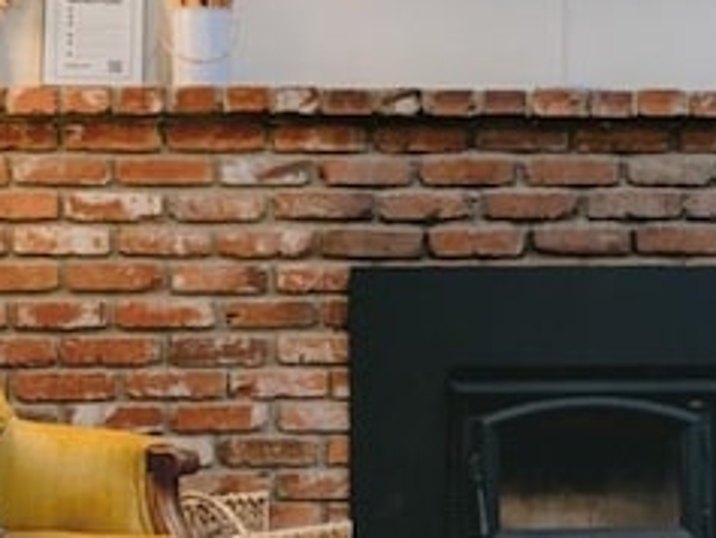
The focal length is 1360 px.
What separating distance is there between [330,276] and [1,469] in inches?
38.8

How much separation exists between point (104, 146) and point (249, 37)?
0.45m

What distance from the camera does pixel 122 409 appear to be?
3198 mm

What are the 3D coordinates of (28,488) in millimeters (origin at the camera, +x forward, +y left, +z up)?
(2433, 577, -386)

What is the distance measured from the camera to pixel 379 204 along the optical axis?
3185 mm

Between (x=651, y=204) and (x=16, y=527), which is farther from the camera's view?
(x=651, y=204)

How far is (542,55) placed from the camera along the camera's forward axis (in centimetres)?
332

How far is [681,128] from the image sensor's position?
10.4ft

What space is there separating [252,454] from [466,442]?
0.50m

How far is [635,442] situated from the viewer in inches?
126

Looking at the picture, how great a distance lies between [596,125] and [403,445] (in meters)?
0.88

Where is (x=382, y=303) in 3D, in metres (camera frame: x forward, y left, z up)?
(3.16, -0.06, -0.08)

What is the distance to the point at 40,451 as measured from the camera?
2437mm

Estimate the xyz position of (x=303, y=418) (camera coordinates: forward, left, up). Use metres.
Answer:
(3.18, 0.12, -0.35)

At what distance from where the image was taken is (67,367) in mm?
3200

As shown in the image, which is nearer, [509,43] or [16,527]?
[16,527]

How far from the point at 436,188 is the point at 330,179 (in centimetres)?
25

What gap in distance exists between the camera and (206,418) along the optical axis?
126 inches

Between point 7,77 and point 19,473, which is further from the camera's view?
point 7,77

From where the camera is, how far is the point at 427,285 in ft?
10.3

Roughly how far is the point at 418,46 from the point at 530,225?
0.53 metres
